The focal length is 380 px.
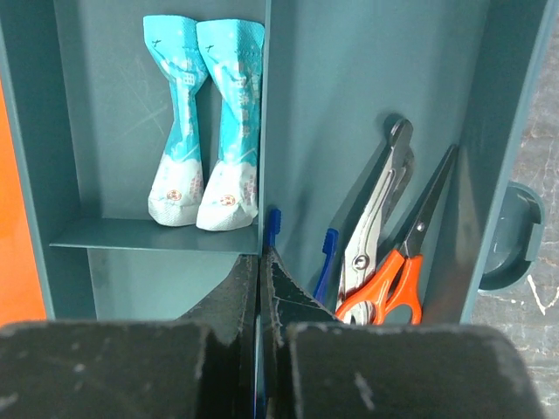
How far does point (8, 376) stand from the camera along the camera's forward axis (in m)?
0.030

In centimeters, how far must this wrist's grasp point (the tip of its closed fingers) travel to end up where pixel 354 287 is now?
4.3

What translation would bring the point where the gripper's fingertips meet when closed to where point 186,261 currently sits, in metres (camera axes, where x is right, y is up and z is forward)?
(-0.031, -0.004, 0.005)

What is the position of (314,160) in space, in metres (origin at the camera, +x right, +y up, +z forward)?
(0.013, 0.019, 0.147)

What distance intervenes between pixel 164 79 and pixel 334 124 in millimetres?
64

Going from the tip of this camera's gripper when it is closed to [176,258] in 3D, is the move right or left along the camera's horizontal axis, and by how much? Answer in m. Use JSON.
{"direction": "left", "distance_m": 0.034}

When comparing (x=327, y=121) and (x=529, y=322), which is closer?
(x=327, y=121)

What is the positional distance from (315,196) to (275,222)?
0.019 meters

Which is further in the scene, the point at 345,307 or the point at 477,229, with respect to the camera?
the point at 345,307

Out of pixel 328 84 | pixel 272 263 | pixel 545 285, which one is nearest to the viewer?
pixel 272 263

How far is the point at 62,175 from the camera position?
0.433ft

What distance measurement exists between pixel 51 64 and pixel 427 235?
0.156m

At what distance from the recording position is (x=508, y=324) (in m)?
0.299

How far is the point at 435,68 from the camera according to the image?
139 mm

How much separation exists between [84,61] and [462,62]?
0.443 feet

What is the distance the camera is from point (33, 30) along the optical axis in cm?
11.7

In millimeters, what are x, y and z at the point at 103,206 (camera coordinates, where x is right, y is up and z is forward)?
(-69, 1, 144)

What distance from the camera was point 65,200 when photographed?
5.28 inches

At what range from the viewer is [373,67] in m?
0.138

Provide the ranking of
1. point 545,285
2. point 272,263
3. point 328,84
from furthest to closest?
point 545,285 → point 328,84 → point 272,263

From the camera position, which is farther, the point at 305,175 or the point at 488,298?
the point at 488,298

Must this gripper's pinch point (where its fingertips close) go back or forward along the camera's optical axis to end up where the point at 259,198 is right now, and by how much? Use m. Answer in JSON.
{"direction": "back", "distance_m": 0.019}

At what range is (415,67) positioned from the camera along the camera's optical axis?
0.139m

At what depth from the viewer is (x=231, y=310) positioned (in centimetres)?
8.3

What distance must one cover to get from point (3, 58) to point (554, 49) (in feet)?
0.975

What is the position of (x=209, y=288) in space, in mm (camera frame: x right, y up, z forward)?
(-30, -34, 160)

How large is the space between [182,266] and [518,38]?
14.1 centimetres
